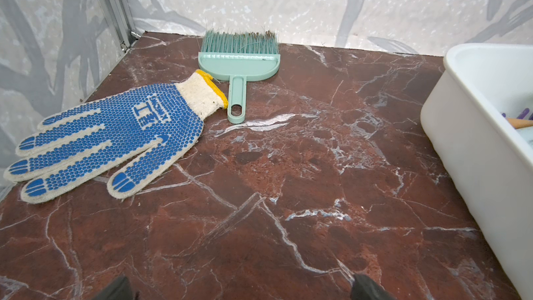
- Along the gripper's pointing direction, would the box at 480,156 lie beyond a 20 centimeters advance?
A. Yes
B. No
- B
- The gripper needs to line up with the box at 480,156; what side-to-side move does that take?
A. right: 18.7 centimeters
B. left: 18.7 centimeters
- A
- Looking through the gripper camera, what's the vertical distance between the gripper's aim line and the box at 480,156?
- up: 1.3 centimeters
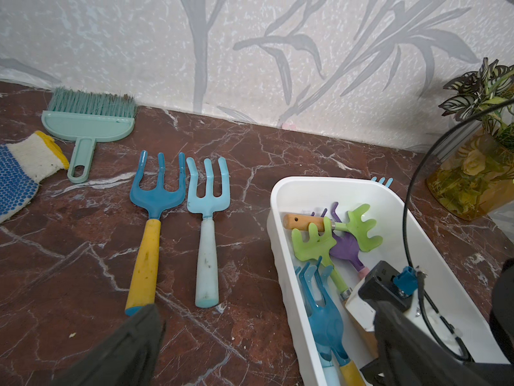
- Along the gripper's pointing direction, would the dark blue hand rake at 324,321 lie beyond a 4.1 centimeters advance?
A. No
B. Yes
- B
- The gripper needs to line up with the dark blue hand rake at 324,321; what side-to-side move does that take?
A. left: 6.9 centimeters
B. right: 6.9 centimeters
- B
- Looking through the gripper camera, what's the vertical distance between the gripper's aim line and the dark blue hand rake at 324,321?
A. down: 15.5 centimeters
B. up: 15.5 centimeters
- A
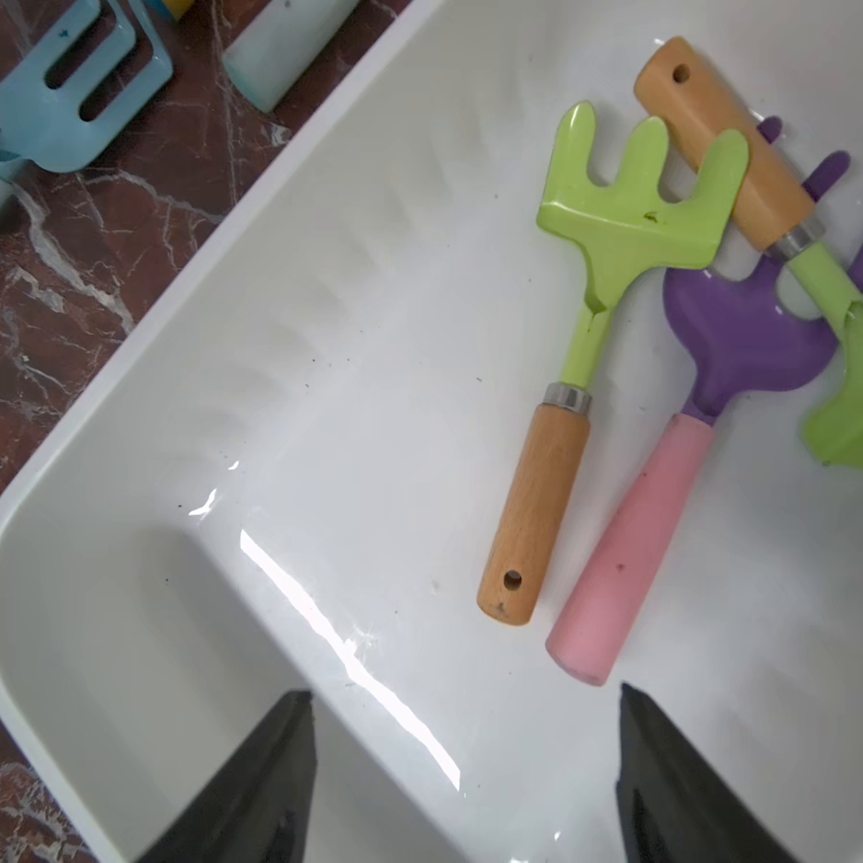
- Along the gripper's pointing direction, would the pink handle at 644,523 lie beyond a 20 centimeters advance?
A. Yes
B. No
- B
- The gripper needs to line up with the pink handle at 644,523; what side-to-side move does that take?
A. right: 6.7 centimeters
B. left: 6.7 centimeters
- A
